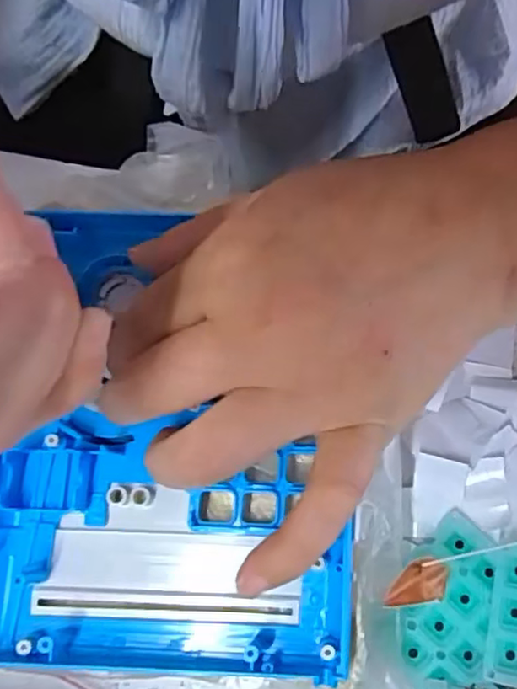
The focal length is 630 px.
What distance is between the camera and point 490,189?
0.181 meters

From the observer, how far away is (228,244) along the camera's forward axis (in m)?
0.178

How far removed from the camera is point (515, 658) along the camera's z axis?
211mm

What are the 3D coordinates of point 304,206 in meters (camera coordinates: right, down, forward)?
(0.014, -0.039, 0.182)

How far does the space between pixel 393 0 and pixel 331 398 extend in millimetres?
147

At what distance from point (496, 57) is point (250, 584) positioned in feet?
0.982

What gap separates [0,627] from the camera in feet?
0.735

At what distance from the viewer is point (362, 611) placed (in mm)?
208

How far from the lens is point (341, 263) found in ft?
0.577

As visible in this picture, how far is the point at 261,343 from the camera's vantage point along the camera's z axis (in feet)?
0.570

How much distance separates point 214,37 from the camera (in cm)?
22.6

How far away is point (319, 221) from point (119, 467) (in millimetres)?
121

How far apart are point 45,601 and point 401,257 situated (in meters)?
0.171

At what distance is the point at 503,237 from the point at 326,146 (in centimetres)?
19.4

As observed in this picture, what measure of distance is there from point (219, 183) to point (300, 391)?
12.1 cm

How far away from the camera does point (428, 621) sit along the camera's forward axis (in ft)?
0.746

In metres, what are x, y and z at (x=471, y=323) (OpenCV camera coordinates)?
(0.066, -0.006, 0.186)

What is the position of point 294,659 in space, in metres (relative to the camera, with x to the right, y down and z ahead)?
(0.013, 0.108, 0.208)
